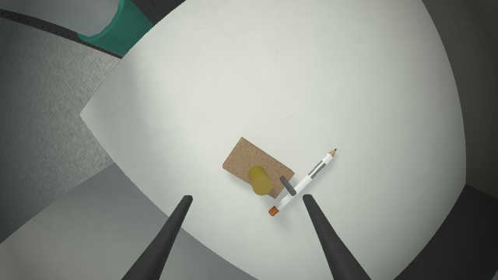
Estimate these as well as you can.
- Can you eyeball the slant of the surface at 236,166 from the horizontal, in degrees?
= 0
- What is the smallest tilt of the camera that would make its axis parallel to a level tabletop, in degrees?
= 77
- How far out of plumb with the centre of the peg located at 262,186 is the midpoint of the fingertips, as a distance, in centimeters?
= 3.5
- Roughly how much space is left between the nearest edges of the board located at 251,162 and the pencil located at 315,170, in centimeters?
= 1.3
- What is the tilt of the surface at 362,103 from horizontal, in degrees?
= 0
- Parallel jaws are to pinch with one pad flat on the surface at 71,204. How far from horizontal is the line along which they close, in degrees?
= 0
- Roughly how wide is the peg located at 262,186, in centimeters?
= 2.2
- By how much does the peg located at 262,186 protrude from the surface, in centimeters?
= 3.8
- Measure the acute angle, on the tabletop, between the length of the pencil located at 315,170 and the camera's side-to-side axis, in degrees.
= 45
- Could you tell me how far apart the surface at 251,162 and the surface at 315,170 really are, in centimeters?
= 9.3
